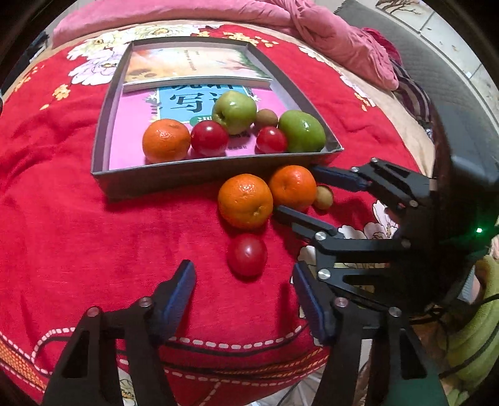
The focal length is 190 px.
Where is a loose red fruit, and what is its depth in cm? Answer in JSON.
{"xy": [246, 254], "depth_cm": 12.9}
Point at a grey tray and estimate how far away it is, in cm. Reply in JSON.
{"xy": [199, 174], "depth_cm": 13.5}
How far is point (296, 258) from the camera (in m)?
0.154
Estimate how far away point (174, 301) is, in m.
0.080
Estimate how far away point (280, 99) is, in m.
0.234
